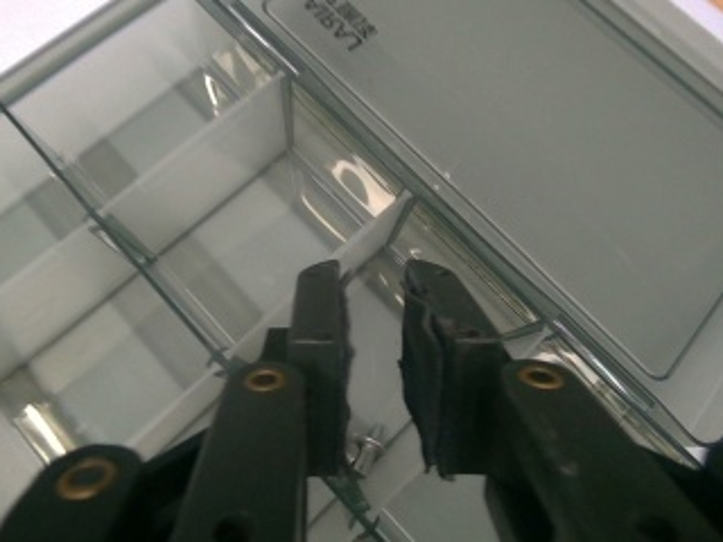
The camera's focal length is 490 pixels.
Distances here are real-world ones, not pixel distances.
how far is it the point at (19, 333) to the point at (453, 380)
121 mm
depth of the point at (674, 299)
165 mm
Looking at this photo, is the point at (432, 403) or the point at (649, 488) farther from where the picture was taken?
the point at (432, 403)
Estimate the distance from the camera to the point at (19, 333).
129 mm
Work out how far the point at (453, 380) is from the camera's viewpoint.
77 mm
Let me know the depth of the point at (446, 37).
181 mm
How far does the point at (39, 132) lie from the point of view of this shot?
143 mm
